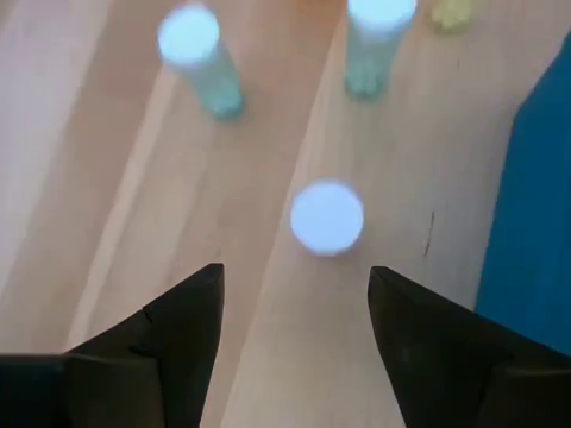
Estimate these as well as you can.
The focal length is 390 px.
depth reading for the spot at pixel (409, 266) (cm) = 19
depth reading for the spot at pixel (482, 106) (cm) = 20
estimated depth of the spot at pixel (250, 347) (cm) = 19
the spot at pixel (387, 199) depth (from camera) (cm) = 20
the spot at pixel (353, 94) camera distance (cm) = 21
